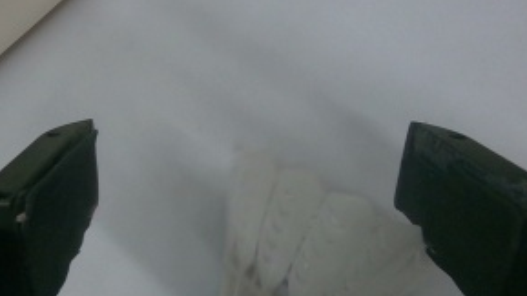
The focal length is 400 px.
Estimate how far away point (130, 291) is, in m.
0.137
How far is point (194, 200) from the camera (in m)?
0.149
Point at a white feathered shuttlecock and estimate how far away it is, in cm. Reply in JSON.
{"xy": [325, 262], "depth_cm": 12.2}
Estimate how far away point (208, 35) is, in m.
0.179
